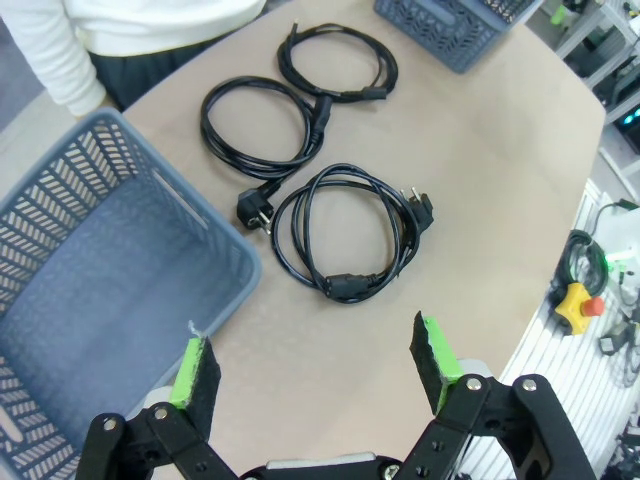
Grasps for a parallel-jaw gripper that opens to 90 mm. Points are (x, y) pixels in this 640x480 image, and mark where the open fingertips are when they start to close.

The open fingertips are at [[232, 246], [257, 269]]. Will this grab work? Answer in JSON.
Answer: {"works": false, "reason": "misses"}

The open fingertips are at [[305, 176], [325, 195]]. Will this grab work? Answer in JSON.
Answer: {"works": true}

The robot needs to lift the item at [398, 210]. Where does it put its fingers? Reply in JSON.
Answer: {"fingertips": [[298, 180], [322, 201]]}

